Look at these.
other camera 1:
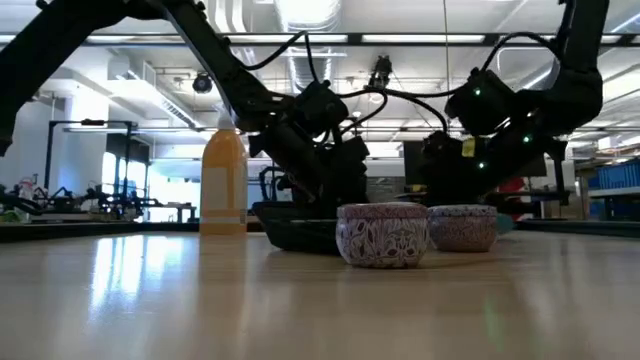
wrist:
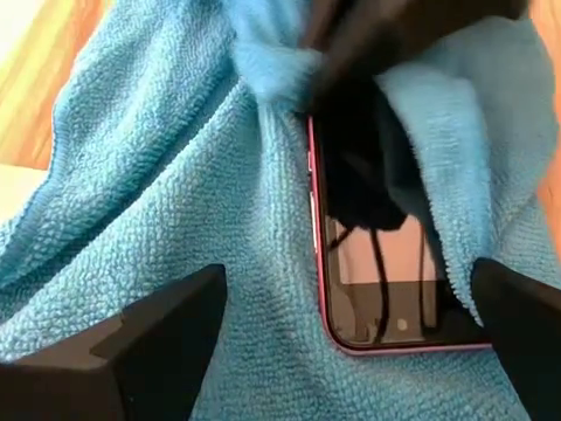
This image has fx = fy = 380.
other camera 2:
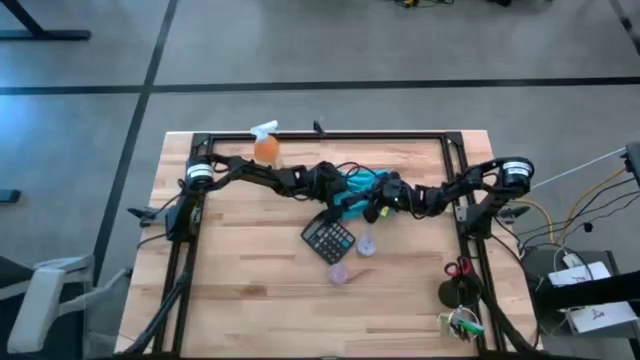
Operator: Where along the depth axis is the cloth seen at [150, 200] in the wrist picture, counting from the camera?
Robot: 12.1cm.
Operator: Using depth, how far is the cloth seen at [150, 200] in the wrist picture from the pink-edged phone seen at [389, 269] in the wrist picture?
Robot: Estimated: 7.7cm.
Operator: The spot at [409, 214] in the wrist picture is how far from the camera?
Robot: Close to 11.7cm.
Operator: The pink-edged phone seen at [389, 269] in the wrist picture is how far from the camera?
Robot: It's 11.3cm away.
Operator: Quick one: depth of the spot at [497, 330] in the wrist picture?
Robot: About 9.0cm.
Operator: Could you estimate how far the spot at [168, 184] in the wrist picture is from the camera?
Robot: The spot at [168, 184] in the wrist picture sits about 12.3cm away.
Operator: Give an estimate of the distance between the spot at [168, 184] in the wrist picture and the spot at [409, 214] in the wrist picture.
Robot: approx 7.7cm
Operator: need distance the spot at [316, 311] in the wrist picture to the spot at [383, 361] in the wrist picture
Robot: The distance is about 2.5cm.
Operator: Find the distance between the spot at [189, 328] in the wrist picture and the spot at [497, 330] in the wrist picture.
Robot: Looks like 7.5cm.
